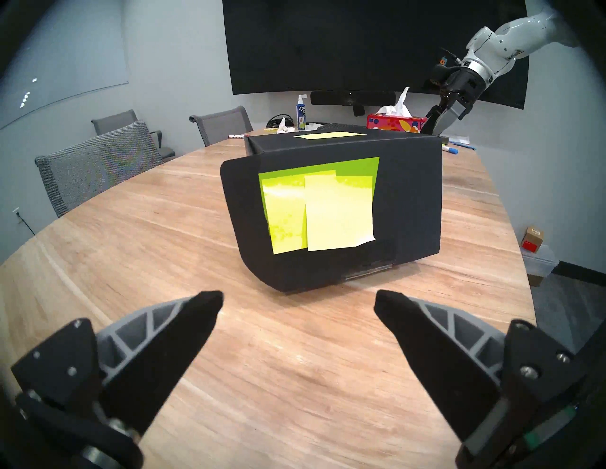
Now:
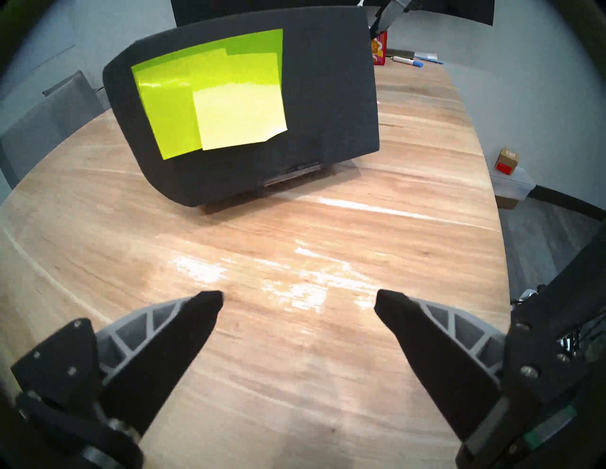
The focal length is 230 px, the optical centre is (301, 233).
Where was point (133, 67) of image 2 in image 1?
[260, 174]
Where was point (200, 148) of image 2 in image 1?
[305, 248]
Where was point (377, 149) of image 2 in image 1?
[437, 251]
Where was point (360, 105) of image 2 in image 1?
[428, 217]
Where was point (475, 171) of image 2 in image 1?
[514, 270]
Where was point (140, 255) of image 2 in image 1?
[226, 327]
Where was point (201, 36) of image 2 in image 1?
[318, 158]
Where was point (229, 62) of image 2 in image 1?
[336, 182]
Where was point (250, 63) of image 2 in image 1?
[352, 183]
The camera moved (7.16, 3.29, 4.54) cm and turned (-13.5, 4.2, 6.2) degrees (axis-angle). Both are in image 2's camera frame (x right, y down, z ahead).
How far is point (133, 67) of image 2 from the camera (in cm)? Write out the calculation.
Match in image 1: (260, 174)
Lens distortion: too large to triangulate
Estimated depth ≈ 15.0 cm
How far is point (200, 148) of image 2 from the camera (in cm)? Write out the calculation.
Match in image 1: (305, 248)
Lens distortion: small
Without the rotation = (305, 248) rotated by (13.5, -4.2, -6.2) degrees = (287, 194)
Shift in x = 287 − 200 = 87 px
Pixels from centre = 287 − 301 = -14 px
Depth = (focal length × move right − pixels from centre × move ahead) ÷ shift = (230 × 7.16 − (-14) × 4.54) ÷ 87 = (1646.8 − (-63.56)) ÷ 87 = 1710.36 ÷ 87 = 19.7 cm
